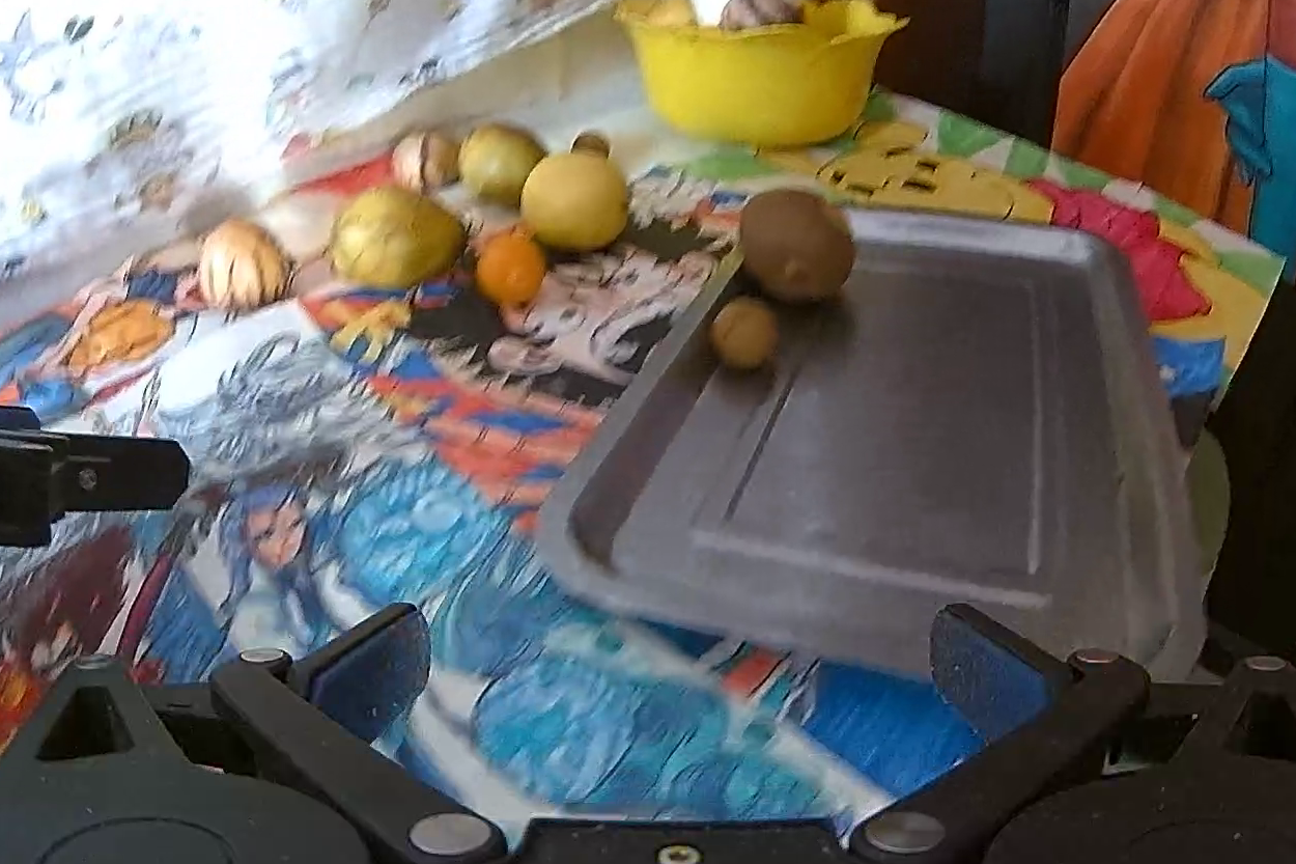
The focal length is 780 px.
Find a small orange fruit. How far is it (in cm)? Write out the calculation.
Location: (512, 262)
Edges: (493, 301), (527, 234)
Apparent size = √((527 − 493)² + (301 − 234)²) = 75 px
True size ≈ 3.6 cm
Depth = focal length × true size / apparent size = 780 × 3.6 / 75 = 37.4 cm
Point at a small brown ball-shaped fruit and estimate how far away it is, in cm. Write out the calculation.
Location: (742, 333)
Edges: (709, 333), (779, 333)
Apparent size = 779 − 709 = 70 px
True size ≈ 2.9 cm
Depth = focal length × true size / apparent size = 780 × 2.9 / 70 = 32.3 cm
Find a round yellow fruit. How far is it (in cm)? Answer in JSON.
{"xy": [575, 197], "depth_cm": 38.9}
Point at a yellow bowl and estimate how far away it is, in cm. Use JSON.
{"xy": [794, 85], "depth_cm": 48.3}
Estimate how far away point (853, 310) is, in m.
0.354
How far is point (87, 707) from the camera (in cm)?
6.7
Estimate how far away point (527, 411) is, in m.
0.306
